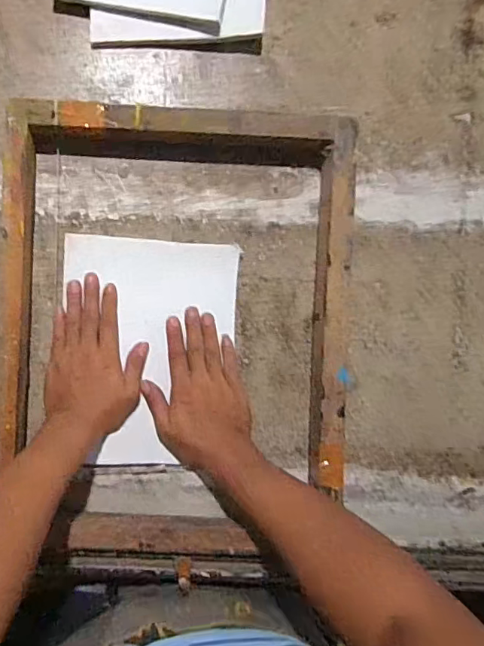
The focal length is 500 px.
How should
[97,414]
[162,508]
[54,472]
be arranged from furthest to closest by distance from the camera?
[162,508] > [97,414] > [54,472]

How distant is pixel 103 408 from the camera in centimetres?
54.1

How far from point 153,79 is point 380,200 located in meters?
0.313

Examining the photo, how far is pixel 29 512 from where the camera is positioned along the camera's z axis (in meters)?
0.433

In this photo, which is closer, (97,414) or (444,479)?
(97,414)

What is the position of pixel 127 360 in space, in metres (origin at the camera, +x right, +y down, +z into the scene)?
(-0.141, 0.045, 0.588)

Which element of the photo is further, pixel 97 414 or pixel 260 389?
pixel 260 389

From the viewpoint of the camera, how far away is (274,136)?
594mm

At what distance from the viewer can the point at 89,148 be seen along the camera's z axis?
582 millimetres

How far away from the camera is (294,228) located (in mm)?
637

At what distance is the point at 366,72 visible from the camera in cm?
63.4

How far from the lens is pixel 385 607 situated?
0.427m

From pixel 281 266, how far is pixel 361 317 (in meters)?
0.117

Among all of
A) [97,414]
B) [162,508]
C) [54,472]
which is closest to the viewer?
[54,472]

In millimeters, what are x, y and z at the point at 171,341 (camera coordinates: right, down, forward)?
(-90, 22, 596)

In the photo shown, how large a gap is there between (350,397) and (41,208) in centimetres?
44.5

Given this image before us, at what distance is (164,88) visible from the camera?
0.597 metres

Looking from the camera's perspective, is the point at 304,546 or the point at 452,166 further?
the point at 452,166

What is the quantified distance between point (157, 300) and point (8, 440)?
233mm

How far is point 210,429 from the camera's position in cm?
57.8

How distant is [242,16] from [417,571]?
0.585m

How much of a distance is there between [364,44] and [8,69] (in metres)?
0.433

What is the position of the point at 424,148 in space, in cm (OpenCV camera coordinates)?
(21.4, -21.4, 65.4)
